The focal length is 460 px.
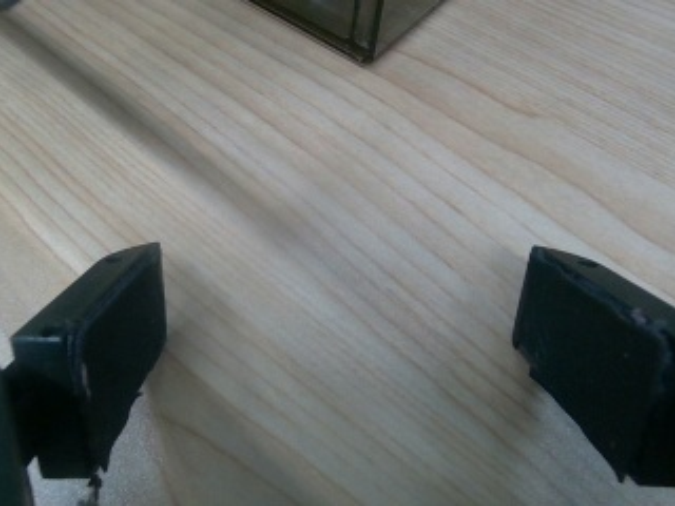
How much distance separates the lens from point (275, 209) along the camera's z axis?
11.7cm

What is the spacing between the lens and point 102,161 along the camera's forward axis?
0.393 feet

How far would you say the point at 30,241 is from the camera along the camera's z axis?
4.21 inches

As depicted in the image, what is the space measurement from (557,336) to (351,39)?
0.103m

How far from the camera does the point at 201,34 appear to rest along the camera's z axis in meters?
0.146

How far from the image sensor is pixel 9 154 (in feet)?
0.389

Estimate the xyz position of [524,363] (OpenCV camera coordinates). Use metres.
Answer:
(0.040, 0.024, 0.104)

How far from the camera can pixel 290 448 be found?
91 millimetres

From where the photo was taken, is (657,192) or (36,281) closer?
(36,281)

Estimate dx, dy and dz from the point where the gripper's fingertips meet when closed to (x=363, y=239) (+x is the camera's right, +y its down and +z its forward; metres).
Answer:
(0.008, -0.010, 0.002)

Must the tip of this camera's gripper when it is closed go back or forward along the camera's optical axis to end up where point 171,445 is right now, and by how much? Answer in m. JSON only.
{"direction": "back", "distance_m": 0.024}

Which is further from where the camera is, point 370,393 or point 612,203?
point 612,203

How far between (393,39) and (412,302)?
85 mm

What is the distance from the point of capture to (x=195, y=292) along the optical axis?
0.105 meters

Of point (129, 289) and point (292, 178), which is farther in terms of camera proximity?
point (292, 178)

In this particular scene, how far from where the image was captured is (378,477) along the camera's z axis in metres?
0.090

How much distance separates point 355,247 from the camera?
4.47 inches

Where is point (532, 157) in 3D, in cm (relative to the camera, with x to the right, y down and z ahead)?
(5.3, -2.6, 13.1)

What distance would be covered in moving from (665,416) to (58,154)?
0.463 feet

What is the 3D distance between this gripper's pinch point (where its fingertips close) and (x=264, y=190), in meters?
0.029

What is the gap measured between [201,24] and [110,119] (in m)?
0.048

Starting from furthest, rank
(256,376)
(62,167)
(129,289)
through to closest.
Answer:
(62,167) > (256,376) > (129,289)

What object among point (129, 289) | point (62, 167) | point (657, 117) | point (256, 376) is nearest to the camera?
point (129, 289)

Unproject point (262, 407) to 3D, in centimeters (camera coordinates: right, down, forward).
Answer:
(-1.6, 3.2, 9.4)

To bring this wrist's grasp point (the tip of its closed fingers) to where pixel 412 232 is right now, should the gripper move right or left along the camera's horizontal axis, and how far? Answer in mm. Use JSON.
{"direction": "right", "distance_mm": 20}

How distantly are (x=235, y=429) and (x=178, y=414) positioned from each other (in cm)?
1.2

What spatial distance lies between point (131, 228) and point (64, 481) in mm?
59
